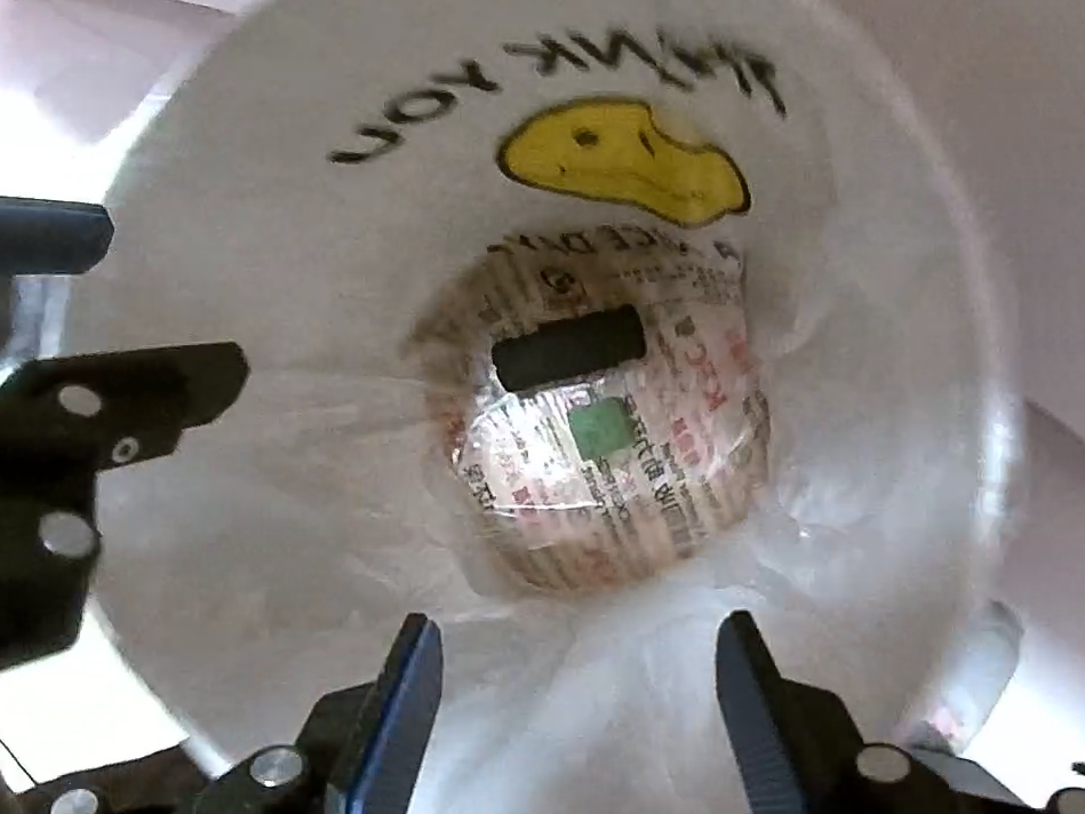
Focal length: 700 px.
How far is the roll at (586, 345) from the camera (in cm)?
40.3
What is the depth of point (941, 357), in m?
0.13
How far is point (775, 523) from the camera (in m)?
0.29
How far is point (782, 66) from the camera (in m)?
0.15
